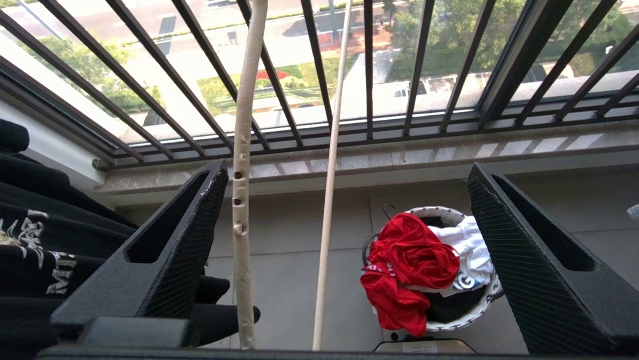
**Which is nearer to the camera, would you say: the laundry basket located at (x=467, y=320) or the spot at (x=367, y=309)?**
the laundry basket located at (x=467, y=320)

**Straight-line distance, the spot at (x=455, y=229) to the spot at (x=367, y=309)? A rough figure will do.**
51 cm

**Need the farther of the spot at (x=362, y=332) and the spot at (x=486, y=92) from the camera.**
the spot at (x=362, y=332)

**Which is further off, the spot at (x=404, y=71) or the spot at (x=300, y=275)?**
the spot at (x=300, y=275)

